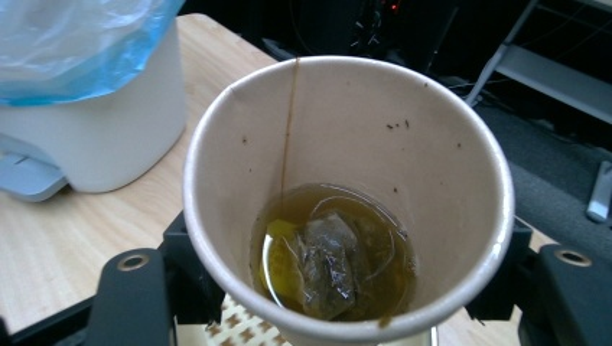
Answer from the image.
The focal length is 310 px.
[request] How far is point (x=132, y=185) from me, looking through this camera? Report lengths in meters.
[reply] 0.352 m
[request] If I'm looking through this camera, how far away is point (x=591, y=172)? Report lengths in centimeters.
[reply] 161.9 cm
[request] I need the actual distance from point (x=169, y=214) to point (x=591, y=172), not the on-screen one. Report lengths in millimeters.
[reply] 2075 mm
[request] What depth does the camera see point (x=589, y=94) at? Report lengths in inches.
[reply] 58.5 in
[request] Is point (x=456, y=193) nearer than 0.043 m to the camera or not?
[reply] no
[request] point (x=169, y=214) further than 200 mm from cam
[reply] yes
